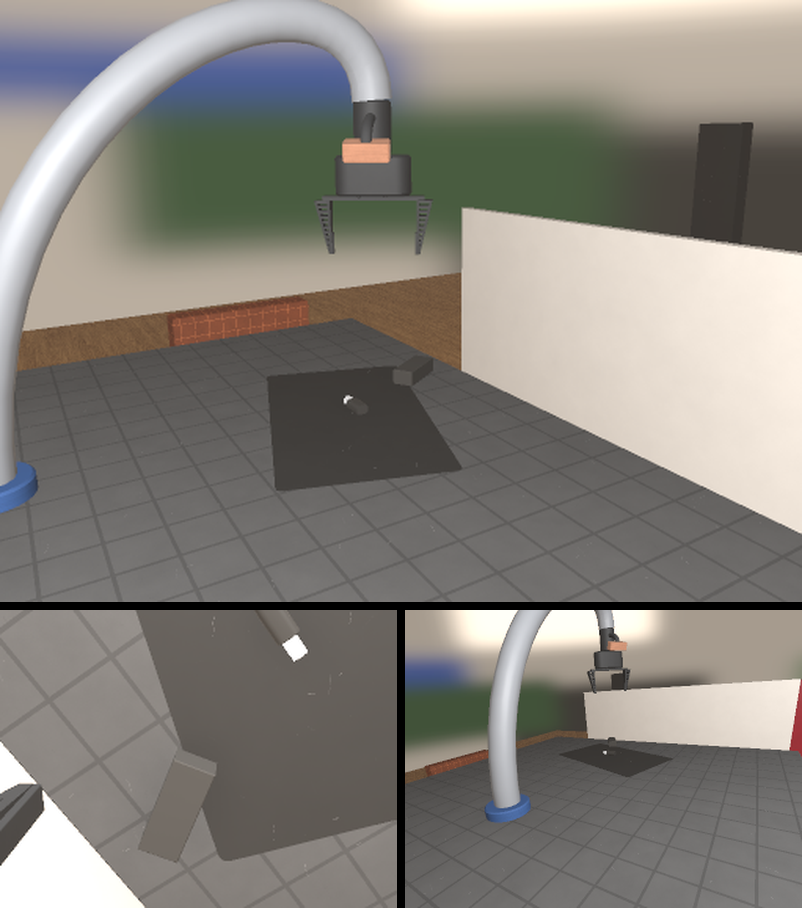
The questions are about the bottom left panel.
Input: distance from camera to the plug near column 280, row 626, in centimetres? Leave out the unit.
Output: 31.2
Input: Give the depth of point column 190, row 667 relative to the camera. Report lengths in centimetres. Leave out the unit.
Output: 34.2
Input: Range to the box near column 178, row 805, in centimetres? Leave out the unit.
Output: 35.8
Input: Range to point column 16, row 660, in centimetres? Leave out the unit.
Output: 35.1
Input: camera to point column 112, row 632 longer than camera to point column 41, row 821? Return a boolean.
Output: false
